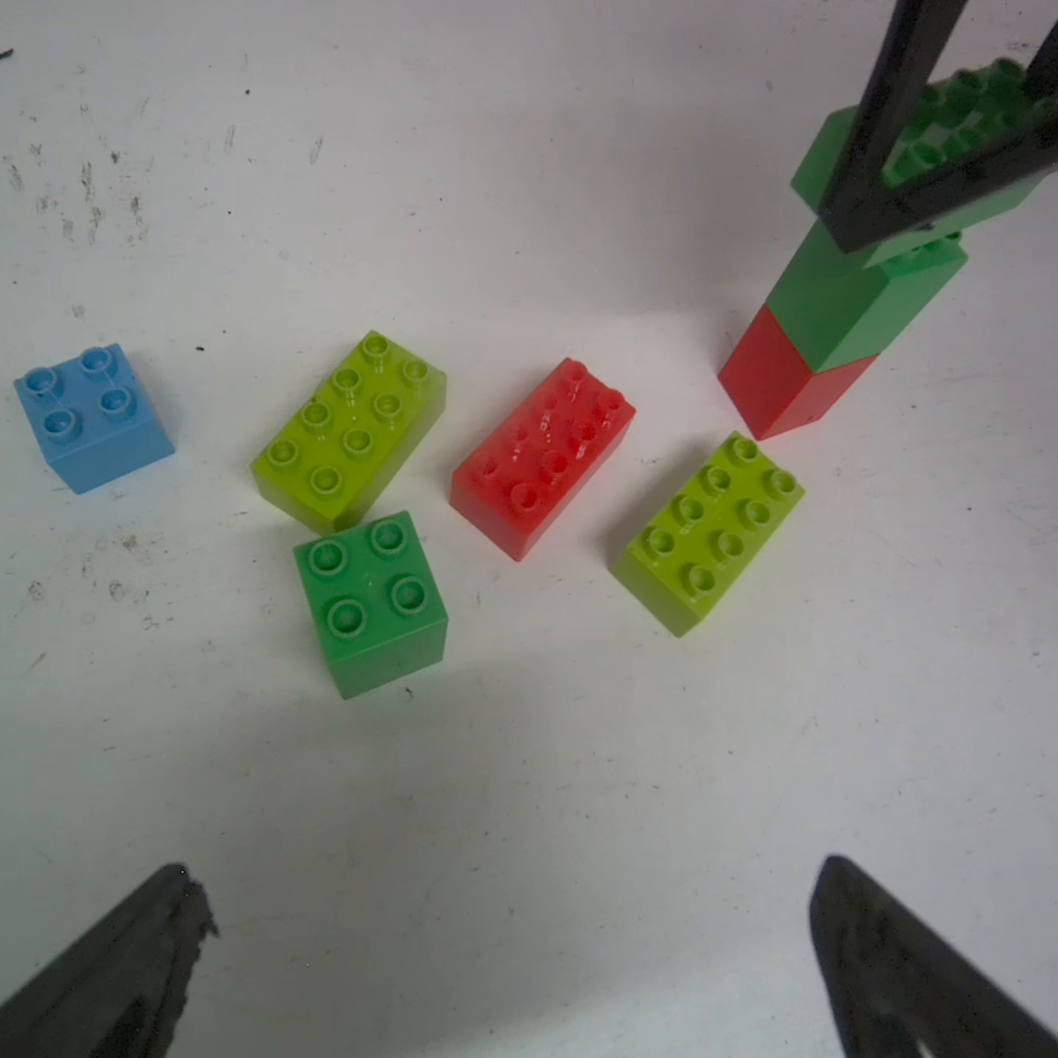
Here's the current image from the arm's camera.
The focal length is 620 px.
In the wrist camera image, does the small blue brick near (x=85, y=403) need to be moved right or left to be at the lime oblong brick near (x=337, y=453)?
right
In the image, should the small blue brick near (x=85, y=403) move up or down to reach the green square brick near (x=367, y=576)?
down
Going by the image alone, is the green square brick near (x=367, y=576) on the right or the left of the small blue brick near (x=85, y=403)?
right
